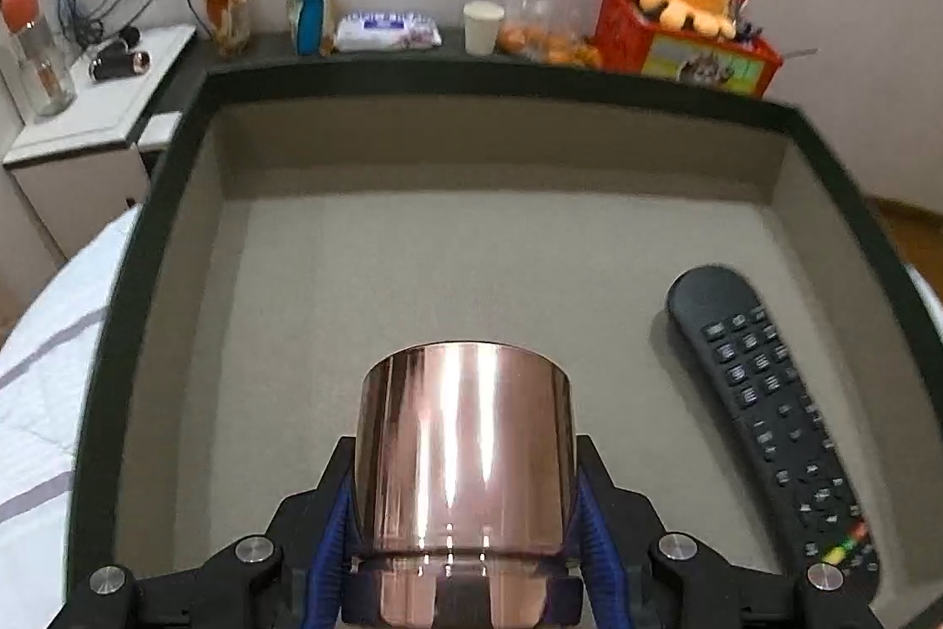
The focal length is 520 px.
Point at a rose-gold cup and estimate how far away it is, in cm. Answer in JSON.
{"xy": [464, 437], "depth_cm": 8.5}
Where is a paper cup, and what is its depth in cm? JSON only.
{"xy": [483, 18], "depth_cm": 80.8}
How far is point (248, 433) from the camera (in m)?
0.153
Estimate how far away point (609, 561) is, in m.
0.077
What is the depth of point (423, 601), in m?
0.072
